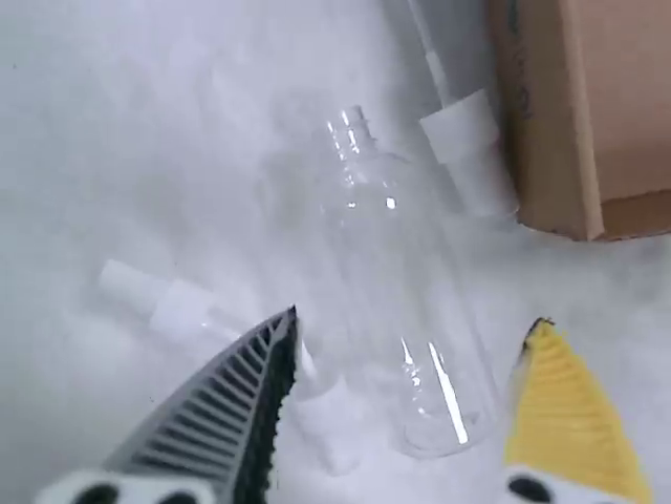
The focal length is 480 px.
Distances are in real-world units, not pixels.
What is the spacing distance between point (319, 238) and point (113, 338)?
86 millimetres

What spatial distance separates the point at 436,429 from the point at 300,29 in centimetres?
15.3

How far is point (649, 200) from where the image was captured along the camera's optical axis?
15.0 cm

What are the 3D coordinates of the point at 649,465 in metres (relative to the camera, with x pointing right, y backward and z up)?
(0.128, -0.187, -0.086)

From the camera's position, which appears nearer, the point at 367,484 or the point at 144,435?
the point at 144,435

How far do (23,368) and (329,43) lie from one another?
164mm

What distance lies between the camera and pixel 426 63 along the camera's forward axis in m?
0.156

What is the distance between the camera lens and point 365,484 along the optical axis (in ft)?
0.628

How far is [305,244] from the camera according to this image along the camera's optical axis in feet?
0.558

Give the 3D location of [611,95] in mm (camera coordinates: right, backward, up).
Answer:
(94, -156, 50)

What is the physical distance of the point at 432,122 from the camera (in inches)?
5.81

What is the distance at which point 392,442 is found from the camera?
0.613 ft

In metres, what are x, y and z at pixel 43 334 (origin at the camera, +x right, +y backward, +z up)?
(-0.106, -0.179, -0.033)

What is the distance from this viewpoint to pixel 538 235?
0.550 ft

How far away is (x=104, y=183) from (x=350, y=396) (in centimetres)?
11.9

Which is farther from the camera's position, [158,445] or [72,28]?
[72,28]

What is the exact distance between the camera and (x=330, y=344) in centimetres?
17.9

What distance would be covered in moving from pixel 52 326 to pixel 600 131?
205 millimetres

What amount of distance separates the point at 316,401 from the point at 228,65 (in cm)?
12.5

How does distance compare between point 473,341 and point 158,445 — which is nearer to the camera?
point 158,445

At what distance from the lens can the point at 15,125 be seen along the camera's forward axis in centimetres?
16.3
